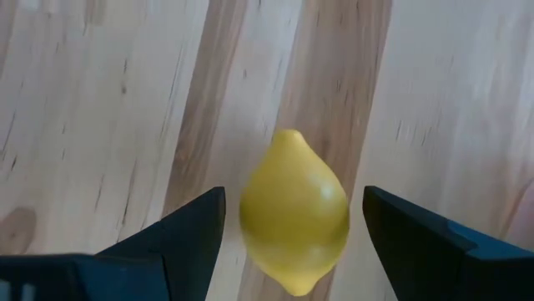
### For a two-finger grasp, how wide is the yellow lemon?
around 0.043 metres

